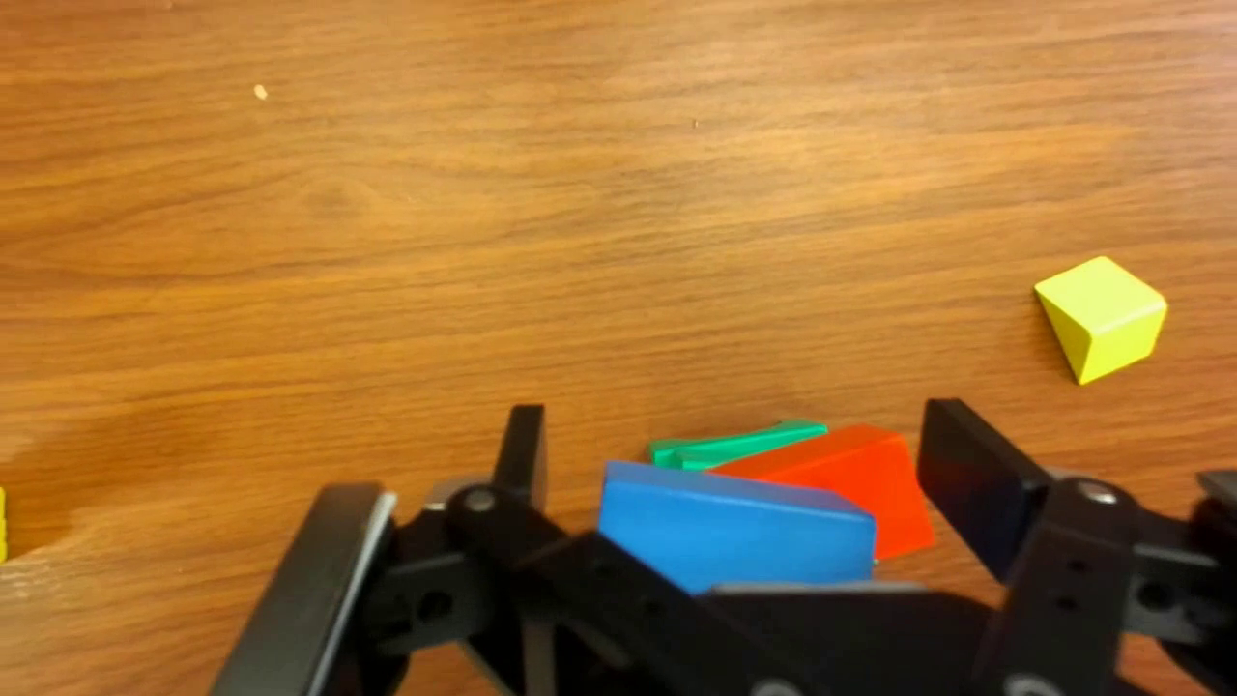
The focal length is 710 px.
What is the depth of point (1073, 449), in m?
0.268
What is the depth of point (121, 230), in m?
0.270
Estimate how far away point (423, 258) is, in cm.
27.0
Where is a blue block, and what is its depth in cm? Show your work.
Position in the image: (715, 530)
Edge pixels: (599, 518), (872, 558)
Size in pixels = √((872 - 599)² + (558 - 518)²) = 276 px
Actual size ≈ 5.4 cm
Depth = focal length · actual size / size in pixels = 710 · 5.4 / 276 = 13.9 cm
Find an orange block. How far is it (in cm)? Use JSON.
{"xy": [852, 462], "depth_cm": 17.7}
